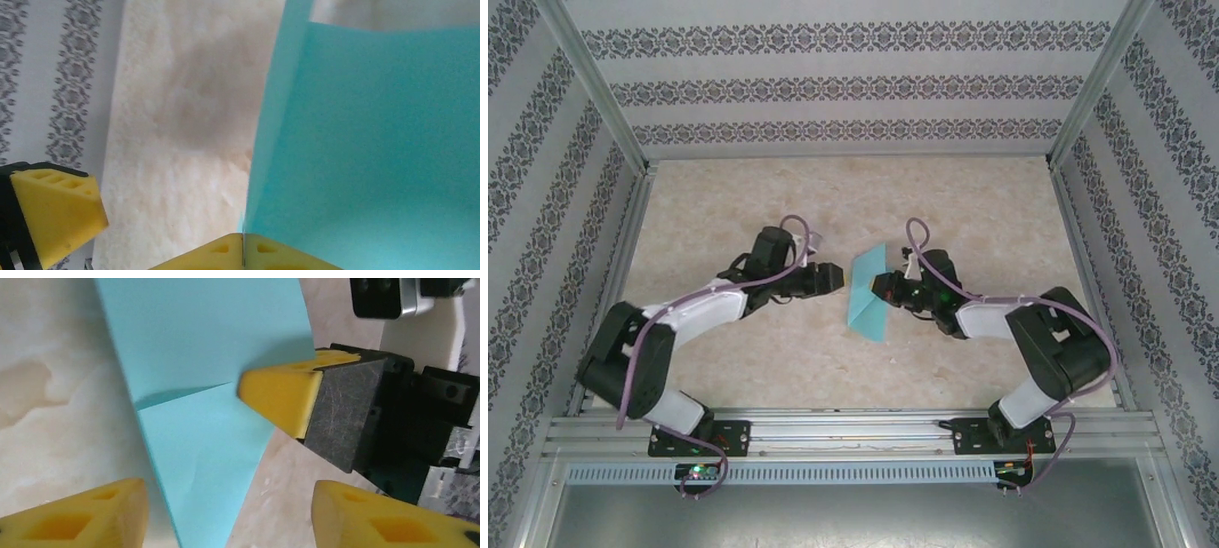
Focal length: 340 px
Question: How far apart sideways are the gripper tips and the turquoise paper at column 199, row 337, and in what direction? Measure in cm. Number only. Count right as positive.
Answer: -1.5

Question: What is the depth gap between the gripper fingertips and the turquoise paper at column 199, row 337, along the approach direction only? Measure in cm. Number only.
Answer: 8.6

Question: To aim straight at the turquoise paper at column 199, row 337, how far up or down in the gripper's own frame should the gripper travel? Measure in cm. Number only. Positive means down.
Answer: -1.6

